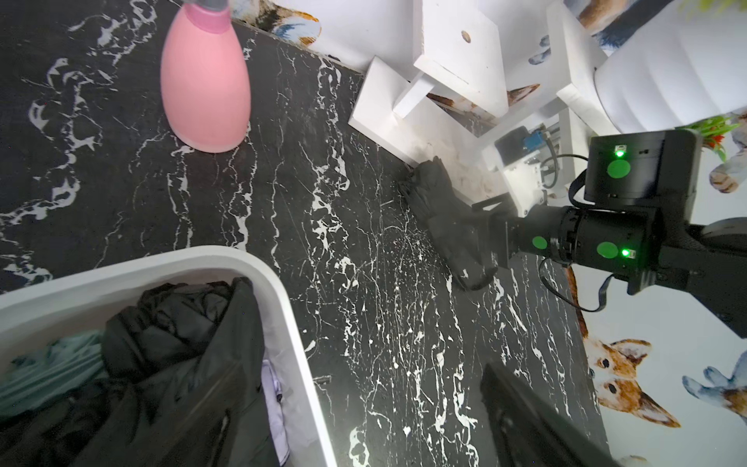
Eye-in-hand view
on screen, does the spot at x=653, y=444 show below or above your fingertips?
In the picture, the spot at x=653, y=444 is below the fingertips.

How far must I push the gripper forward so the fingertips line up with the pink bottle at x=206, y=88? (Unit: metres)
It's 0.194 metres.

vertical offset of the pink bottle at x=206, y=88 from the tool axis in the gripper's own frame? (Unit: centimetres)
It's 8.6 centimetres up.

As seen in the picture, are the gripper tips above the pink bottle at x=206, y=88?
No.

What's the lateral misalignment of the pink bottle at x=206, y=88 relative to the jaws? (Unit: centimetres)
Approximately 14.0 centimetres left.

